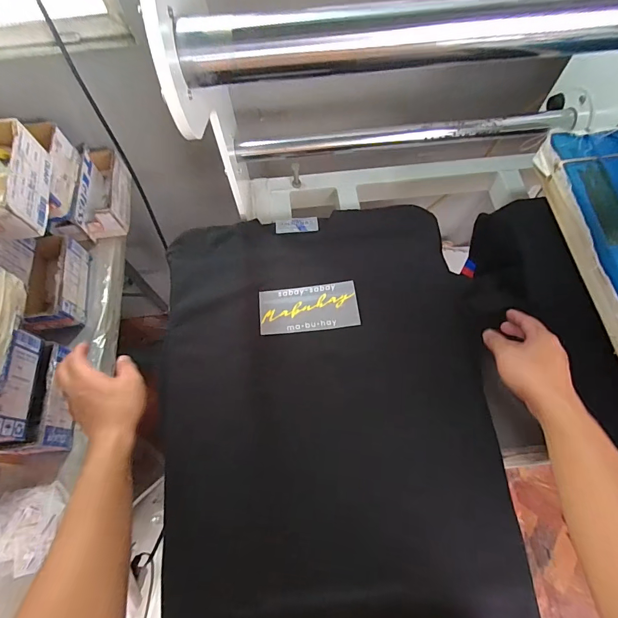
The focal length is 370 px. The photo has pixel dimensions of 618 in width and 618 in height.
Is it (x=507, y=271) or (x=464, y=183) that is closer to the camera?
(x=507, y=271)

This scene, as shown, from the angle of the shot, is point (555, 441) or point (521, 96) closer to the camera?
point (555, 441)

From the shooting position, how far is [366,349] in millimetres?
525

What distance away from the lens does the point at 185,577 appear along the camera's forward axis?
0.410 meters

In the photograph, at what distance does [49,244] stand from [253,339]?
1.627 feet

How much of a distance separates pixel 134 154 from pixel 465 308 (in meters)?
0.676

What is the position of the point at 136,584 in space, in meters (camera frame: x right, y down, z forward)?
(-0.318, 0.508, 0.687)

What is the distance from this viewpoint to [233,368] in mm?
505

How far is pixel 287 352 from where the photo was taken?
526 millimetres

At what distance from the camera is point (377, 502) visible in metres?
0.460

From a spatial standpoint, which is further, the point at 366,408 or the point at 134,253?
the point at 134,253

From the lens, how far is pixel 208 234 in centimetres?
61.6

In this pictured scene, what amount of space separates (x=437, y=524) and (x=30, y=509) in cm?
59.7

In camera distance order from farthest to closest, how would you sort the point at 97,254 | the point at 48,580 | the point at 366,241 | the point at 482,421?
the point at 97,254 > the point at 366,241 > the point at 482,421 > the point at 48,580

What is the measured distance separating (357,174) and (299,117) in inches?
6.86

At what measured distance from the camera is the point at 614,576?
30.9 centimetres

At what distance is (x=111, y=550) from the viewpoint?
0.359 meters

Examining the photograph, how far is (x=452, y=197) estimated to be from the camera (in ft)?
3.618

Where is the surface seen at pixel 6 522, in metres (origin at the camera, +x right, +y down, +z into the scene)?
(-0.457, 0.322, 0.563)

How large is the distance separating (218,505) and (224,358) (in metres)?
0.178

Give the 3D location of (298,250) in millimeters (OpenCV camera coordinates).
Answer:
(-18, -95, 607)

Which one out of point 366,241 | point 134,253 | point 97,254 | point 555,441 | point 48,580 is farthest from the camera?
point 134,253

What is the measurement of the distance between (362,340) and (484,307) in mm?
205
